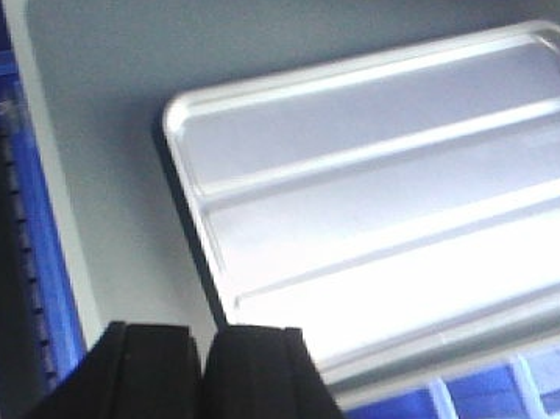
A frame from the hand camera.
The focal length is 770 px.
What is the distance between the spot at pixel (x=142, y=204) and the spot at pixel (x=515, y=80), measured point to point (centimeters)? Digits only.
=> 21.1
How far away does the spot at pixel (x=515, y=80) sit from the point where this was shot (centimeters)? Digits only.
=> 42.2
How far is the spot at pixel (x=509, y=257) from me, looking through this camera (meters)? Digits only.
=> 0.381
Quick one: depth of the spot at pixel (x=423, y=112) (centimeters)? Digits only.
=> 39.6
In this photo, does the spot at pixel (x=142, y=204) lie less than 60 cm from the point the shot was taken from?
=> yep
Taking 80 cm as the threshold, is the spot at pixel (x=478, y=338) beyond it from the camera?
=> nope
